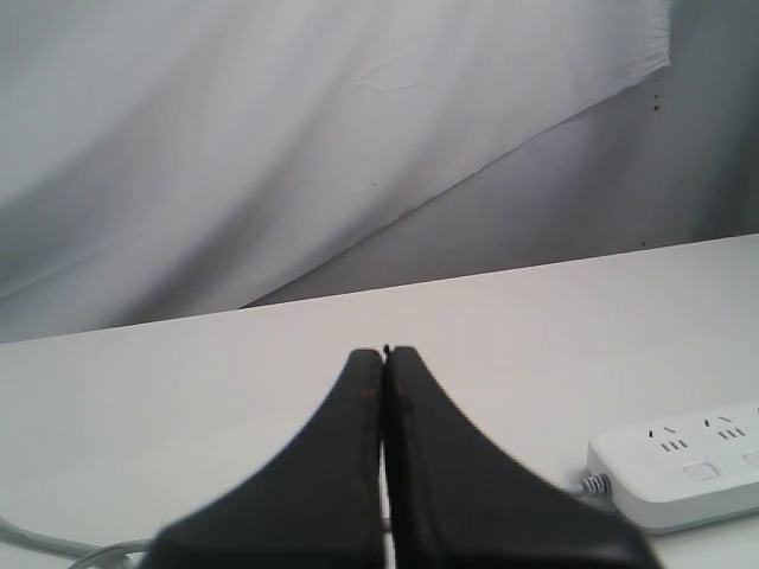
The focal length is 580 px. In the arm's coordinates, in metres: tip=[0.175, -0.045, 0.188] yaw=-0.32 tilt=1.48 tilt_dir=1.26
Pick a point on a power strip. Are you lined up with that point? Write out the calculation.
Power strip: at (681, 473)
Spot straight below the gripper: below the picture
Error right in the picture ≈ 0.172 m
Error up in the picture ≈ 0.171 m
Picture right, in the arm's axes = (cos(yaw), sin(yaw)) = (cos(-0.32), sin(-0.32)) = (0.949, -0.315)
Picture up, in the arm's axes = (-sin(yaw), cos(yaw)) = (0.315, 0.949)
Move = error right × picture right + error up × picture up = 0.172 × (0.949, -0.315) + 0.171 × (0.315, 0.949) = (0.217, 0.108) m
New position = tip + move = (0.175, -0.045) + (0.217, 0.108) = (0.392, 0.063) m
Distance to move = √(0.217² + 0.108²) = 0.242 m
Lined up (within 0.02 m)? 0.242 ≥ 0.02, so no
